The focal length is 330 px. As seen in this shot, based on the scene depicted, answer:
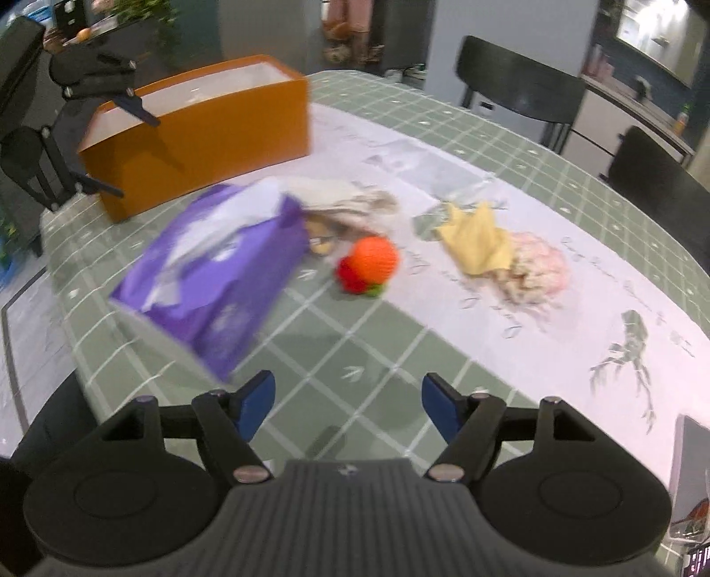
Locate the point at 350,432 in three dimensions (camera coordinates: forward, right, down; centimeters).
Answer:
(22.6, -0.1, 9.5)

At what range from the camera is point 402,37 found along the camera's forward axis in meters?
2.407

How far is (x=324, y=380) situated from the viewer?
0.250m

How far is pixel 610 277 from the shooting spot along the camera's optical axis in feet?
1.099

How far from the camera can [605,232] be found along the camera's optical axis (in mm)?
390

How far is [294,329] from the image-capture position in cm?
27.5

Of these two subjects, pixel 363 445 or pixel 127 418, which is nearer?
pixel 127 418

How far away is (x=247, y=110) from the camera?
1.102 ft

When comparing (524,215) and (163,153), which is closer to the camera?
(163,153)

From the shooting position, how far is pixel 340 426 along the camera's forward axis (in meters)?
0.228

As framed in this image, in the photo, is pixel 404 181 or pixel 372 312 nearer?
pixel 372 312

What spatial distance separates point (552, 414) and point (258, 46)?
2719 millimetres

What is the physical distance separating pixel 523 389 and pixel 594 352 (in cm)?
10.8

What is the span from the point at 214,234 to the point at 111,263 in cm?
20.3

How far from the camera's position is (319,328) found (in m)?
0.277

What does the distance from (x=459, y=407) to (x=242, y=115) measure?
387mm

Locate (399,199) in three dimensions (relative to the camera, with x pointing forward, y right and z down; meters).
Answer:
(0.386, 0.057, -0.121)

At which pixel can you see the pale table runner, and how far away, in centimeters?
(621,284), 33.0 centimeters
